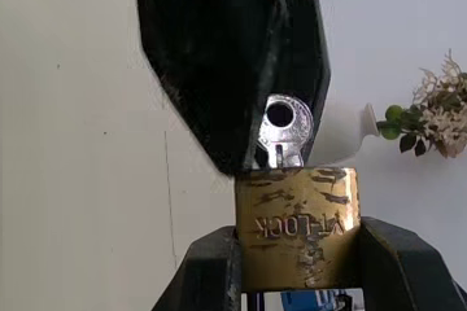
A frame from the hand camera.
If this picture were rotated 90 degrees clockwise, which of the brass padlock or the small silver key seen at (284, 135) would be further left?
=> the brass padlock
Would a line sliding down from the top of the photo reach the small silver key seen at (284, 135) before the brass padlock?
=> yes
